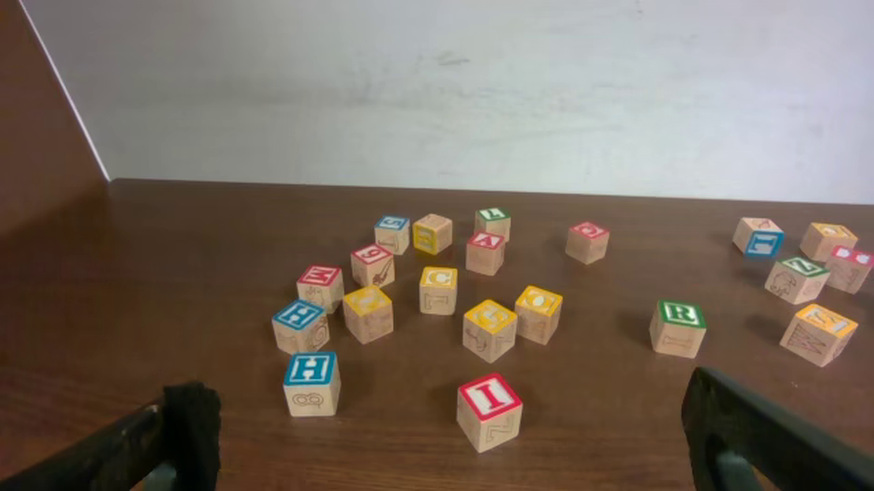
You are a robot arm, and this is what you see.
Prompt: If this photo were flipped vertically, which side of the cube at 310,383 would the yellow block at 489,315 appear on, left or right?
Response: right

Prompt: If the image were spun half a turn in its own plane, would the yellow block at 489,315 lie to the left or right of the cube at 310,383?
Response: left

